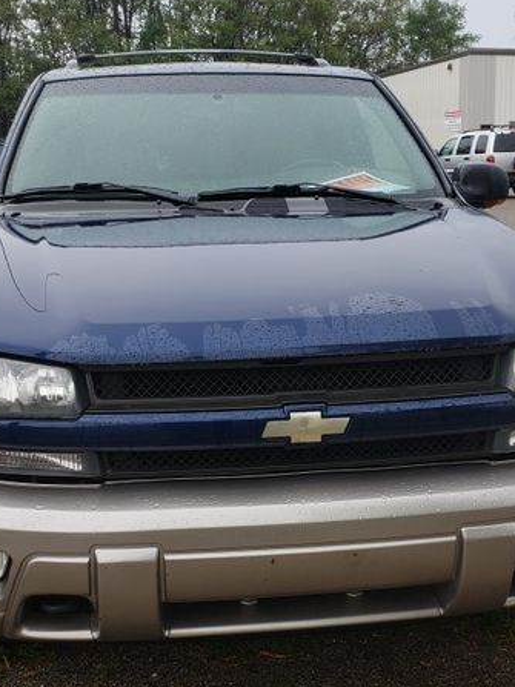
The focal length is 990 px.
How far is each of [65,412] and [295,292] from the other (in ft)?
1.99

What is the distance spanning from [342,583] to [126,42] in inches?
2465

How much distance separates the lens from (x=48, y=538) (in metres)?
2.08

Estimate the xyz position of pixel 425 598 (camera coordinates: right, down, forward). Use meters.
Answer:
(0.39, 0.59, 2.27)

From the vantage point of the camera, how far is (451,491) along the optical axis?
7.19ft

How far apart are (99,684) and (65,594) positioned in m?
0.80

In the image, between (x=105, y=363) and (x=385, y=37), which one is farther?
(x=385, y=37)

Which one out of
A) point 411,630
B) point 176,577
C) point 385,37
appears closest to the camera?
point 176,577

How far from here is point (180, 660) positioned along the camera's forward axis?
290 cm

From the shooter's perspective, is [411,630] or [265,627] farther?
[411,630]

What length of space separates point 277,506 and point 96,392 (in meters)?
0.48

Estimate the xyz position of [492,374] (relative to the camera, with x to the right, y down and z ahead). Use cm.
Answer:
(55, 7, 231)

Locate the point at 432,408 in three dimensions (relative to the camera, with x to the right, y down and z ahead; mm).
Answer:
(398, 147, 2249)

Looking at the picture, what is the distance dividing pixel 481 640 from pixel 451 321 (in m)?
1.21

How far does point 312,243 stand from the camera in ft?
8.96

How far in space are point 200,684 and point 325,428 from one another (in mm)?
1010

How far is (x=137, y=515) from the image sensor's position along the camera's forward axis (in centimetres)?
210

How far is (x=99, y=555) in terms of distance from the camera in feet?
6.79

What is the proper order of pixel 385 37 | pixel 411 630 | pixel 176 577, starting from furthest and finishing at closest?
1. pixel 385 37
2. pixel 411 630
3. pixel 176 577

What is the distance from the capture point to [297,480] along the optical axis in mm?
2220

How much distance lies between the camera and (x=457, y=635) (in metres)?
3.02

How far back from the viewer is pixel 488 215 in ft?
10.9

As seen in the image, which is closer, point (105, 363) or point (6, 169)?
point (105, 363)
